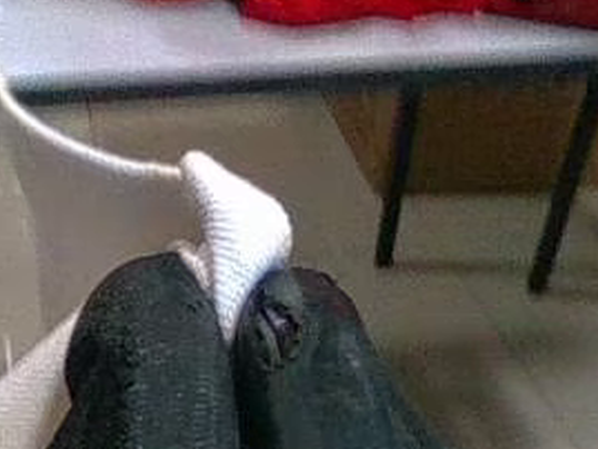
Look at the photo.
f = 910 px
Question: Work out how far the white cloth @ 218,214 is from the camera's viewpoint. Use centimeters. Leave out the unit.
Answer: 9

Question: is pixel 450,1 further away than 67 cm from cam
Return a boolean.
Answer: false

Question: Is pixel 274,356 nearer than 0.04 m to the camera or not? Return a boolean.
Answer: false

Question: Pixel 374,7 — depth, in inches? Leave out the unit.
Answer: 19

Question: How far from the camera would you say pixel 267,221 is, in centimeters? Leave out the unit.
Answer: 9

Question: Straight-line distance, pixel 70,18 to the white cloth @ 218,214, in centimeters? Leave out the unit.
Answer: 41

